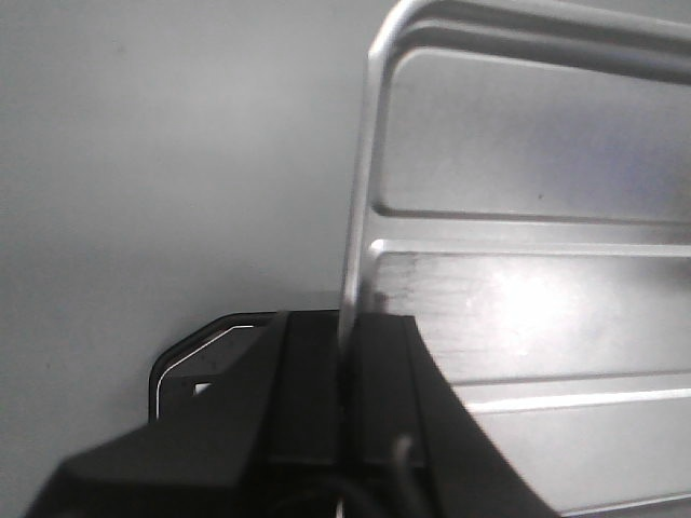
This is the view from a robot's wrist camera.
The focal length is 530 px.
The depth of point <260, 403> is 3.4 inches.
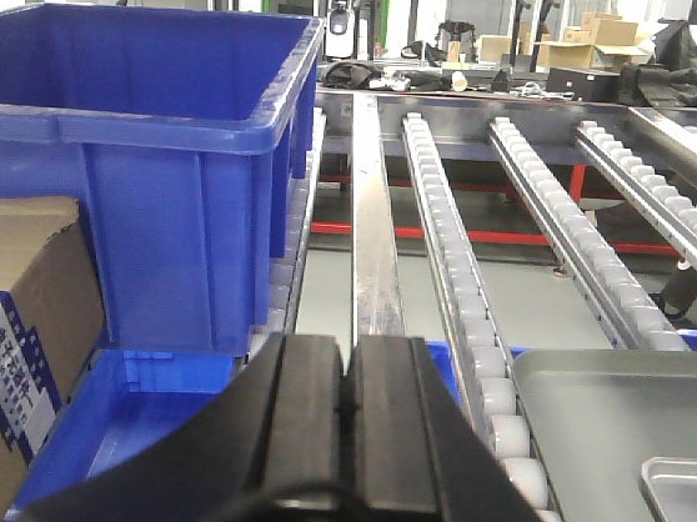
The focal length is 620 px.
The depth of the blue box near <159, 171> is 14.0 inches.
